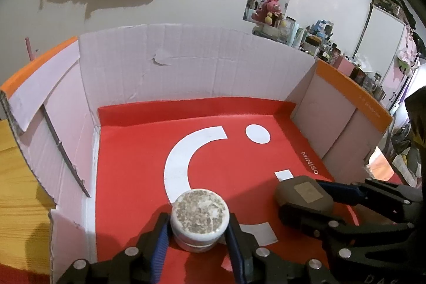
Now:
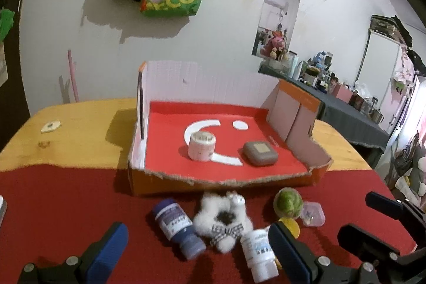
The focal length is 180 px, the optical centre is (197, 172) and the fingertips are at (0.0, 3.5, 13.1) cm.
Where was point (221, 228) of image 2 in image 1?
out of view
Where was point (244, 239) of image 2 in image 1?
out of view
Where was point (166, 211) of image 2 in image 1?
out of view
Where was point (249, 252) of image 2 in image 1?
out of view
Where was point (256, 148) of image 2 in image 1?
[301, 195]
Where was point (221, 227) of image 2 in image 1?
out of view
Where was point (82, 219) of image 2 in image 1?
out of view
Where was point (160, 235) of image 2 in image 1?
out of view
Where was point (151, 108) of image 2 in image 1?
[101, 120]
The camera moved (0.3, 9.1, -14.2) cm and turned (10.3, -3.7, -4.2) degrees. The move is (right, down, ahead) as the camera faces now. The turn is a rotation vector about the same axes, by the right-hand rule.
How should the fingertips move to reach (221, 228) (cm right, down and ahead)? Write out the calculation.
In image 1: out of view, so can't triangulate
Estimated depth ≈ 16.4 cm
Right of the camera ≈ 2.3 cm
Down from the camera ≈ 5.3 cm
From the fingertips = (right, down, depth) − fingertips = (2.3, 5.3, 16.4) − (0.0, 3.5, 13.1) = (2.3, 1.8, 3.3) cm
Would the fingertips close on that exact spot? no
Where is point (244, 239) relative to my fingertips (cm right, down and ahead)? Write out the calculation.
In image 1: out of view, so can't triangulate
Estimated depth ≈ 15.5 cm
Right of the camera ≈ 4.4 cm
Down from the camera ≈ 6.2 cm
From the fingertips = (right, down, depth) − fingertips = (4.4, 6.2, 15.5) − (0.0, 3.5, 13.1) = (4.4, 2.7, 2.4) cm
Would the fingertips close on that exact spot? no
